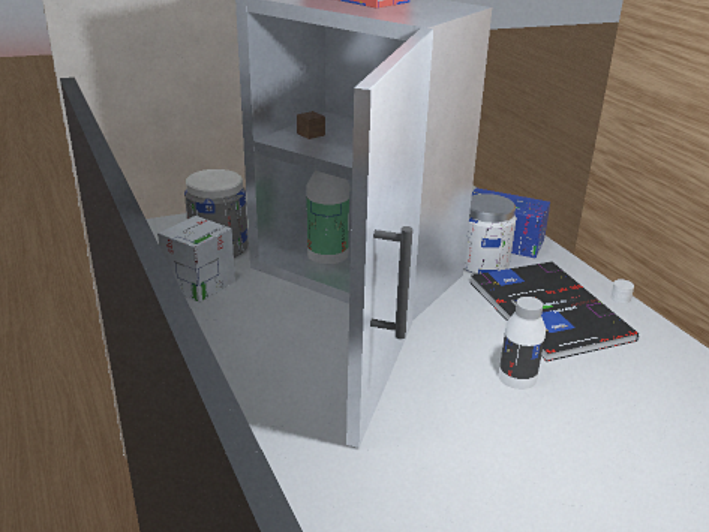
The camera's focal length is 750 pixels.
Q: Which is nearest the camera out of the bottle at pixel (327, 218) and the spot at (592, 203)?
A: bottle at pixel (327, 218)
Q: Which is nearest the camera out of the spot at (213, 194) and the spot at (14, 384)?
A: spot at (213, 194)
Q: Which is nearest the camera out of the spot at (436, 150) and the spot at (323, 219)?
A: spot at (436, 150)
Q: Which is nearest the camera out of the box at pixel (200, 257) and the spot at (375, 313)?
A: spot at (375, 313)
